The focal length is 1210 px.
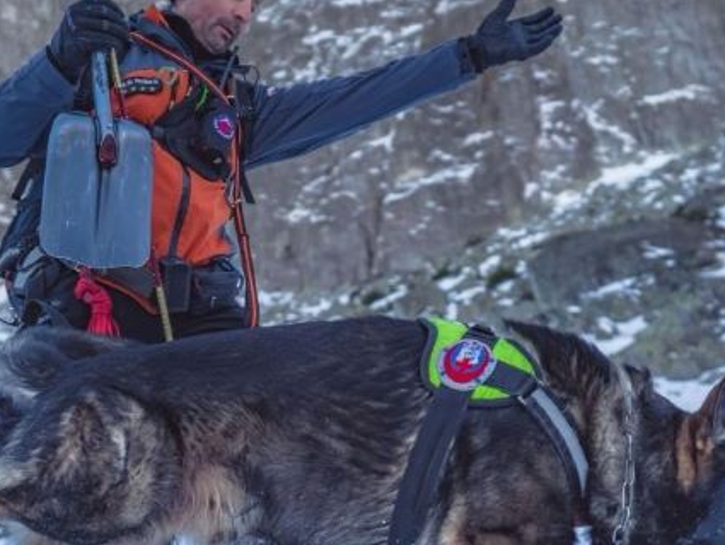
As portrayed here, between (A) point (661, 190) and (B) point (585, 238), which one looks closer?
(B) point (585, 238)

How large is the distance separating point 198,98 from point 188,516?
1.70 m

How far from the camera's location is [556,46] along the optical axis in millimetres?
55284

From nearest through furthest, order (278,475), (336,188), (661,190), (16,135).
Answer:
(278,475) < (16,135) < (661,190) < (336,188)

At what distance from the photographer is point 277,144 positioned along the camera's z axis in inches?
195

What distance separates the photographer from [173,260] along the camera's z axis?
14.5 ft

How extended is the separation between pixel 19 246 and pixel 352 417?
5.16 feet

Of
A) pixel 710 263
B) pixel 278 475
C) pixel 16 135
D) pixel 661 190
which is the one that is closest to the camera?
pixel 278 475

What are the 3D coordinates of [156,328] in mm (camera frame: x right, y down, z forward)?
(-770, 210, 4466)

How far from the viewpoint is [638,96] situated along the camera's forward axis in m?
54.0

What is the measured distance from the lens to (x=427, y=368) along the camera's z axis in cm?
371

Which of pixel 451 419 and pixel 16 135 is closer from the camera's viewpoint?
pixel 451 419

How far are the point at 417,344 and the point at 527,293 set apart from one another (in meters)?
22.2

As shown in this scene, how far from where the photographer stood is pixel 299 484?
359 cm

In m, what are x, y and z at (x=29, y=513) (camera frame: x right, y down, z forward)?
(-0.92, 0.67, 3.29)

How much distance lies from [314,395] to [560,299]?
1962 cm

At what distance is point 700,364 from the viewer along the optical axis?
57.9 ft

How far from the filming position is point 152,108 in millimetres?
4420

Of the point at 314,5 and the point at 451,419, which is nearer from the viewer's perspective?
the point at 451,419

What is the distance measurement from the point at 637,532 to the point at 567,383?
1.77ft

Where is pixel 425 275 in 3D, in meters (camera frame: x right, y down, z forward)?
(2.03, 0.12, 39.28)

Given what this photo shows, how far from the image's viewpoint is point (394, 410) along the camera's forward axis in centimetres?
367

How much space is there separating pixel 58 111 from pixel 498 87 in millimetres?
52308
